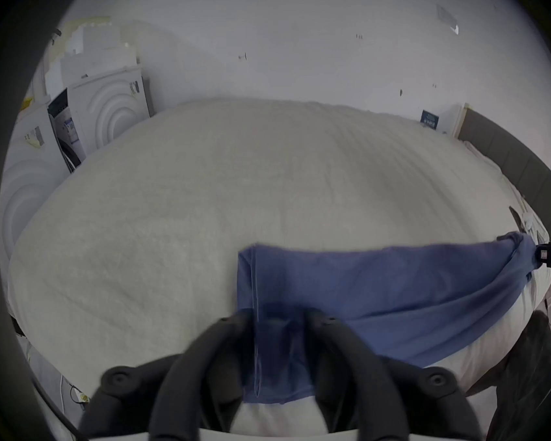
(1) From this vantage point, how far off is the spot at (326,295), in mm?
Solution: Around 141 mm.
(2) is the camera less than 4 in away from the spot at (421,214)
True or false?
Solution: false
